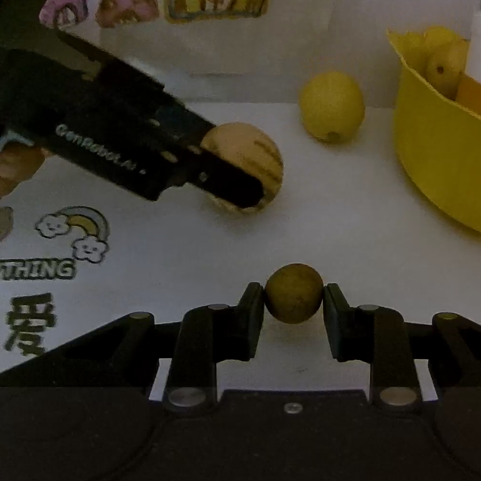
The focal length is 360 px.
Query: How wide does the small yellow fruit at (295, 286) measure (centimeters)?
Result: About 2.0 cm across.
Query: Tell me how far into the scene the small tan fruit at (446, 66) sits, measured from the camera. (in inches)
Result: It's roughly 9.4 in from the lens.
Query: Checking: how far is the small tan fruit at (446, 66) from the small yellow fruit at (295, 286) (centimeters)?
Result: Estimated: 21.0 cm.
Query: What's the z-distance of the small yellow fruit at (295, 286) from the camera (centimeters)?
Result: It's roughly 12.2 cm from the lens.
